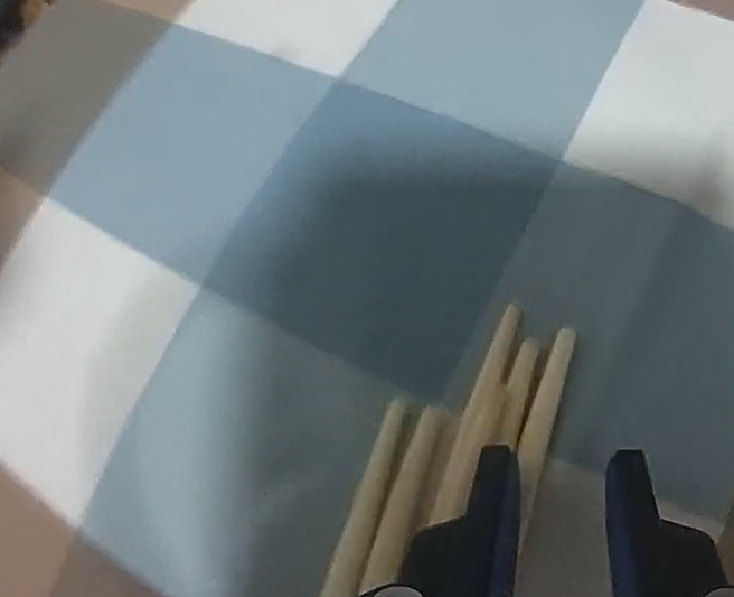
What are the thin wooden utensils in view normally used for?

Picking up and eating food

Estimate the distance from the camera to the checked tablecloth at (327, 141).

about 154 mm

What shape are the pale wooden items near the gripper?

They are long, thin sticks that narrow slightly towards the tip.

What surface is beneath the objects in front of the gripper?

A checked cloth

